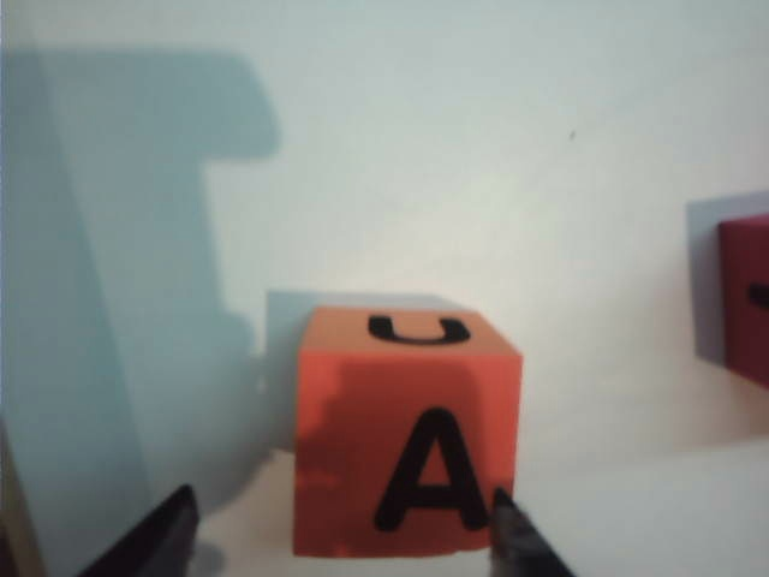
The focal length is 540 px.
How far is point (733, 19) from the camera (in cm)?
16.8
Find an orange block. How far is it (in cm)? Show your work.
Pixel: (406, 405)
Opposite edges: (297, 431), (516, 437)
Size in pixels = sqrt((516 - 297)^2 + (437 - 431)^2) = 219 px
Real size ≈ 5.0 cm
Distance from the camera = focal length * real size / size in pixels = 540 * 5.0 / 219 = 12.3 cm
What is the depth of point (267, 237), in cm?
17.0
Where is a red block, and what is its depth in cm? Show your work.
Pixel: (746, 235)
Opposite edges: (744, 219), (744, 375)
Size in pixels = 375 - 219 = 156 px
Real size ≈ 5.0 cm
Distance from the camera = focal length * real size / size in pixels = 540 * 5.0 / 156 = 17.3 cm
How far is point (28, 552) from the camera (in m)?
0.176
